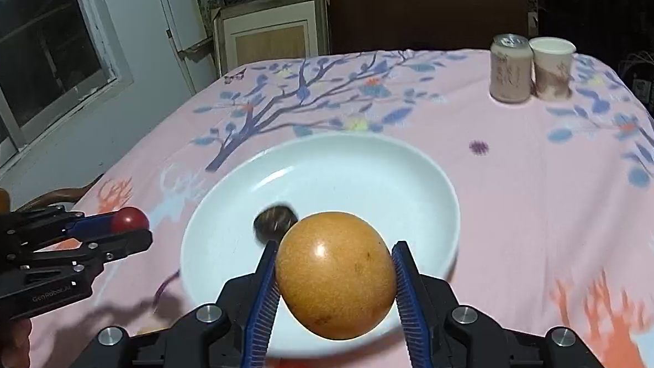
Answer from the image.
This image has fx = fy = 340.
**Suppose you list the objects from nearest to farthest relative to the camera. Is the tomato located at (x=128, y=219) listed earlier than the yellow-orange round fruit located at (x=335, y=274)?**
no

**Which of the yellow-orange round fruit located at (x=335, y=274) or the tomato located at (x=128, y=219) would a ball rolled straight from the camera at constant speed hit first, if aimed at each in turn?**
the yellow-orange round fruit

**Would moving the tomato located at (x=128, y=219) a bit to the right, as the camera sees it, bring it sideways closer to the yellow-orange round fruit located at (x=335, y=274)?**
yes

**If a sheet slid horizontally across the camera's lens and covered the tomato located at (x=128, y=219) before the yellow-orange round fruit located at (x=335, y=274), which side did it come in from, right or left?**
left

